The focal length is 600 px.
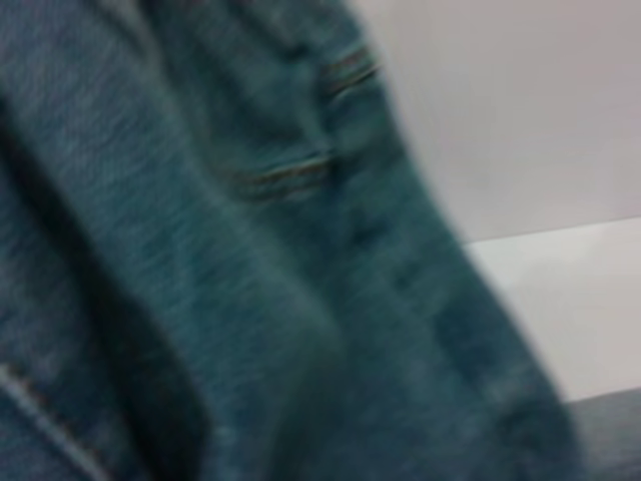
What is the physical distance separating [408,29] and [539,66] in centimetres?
6.4

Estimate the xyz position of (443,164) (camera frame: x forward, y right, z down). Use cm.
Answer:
(35.6, 6.8, -4.5)

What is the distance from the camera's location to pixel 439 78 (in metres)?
0.31

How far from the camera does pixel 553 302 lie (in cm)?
32.1

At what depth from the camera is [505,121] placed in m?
0.32

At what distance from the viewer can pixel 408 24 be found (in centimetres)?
29.5

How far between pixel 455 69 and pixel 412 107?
0.04m

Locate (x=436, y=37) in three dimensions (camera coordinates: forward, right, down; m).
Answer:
(0.295, 0.053, -0.099)

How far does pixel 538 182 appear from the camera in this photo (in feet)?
1.11

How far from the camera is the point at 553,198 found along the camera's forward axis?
0.34m

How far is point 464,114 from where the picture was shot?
32.3 cm

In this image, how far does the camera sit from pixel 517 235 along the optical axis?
379 millimetres

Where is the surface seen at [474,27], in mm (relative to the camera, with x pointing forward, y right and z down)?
(283, 68, -99)

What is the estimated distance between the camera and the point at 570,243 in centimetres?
34.8

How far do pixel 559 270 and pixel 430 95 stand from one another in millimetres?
119

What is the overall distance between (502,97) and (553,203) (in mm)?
77

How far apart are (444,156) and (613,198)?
93 millimetres
